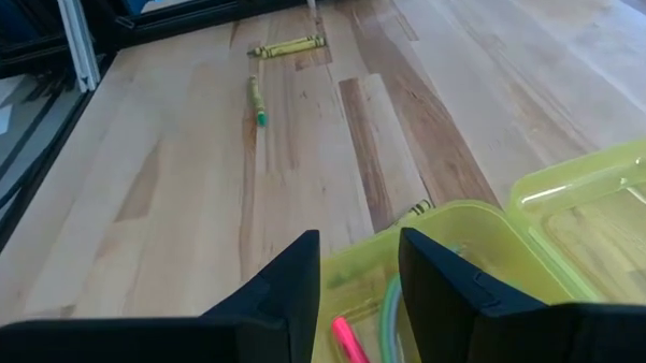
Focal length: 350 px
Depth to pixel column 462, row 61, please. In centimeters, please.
Estimated at 34.9 centimeters.

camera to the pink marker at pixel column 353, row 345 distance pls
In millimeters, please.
Around 187 millimeters.

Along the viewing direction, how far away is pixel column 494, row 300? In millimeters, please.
Roughly 61 millimeters.

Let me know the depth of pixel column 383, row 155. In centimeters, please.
Roughly 28.6 centimeters.

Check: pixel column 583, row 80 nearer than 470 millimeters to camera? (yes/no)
Yes

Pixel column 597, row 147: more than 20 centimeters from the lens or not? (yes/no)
Yes

